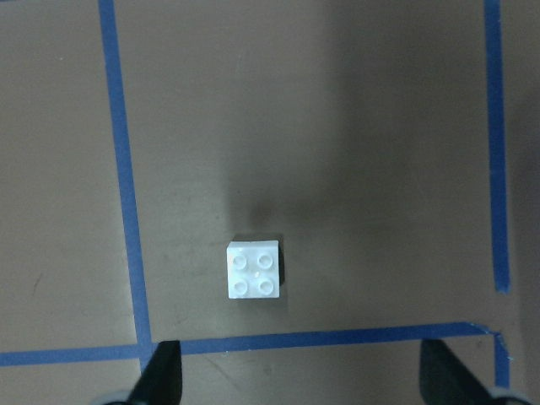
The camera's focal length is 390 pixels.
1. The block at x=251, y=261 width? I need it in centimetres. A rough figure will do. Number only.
3
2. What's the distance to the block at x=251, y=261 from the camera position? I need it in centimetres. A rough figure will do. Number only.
24
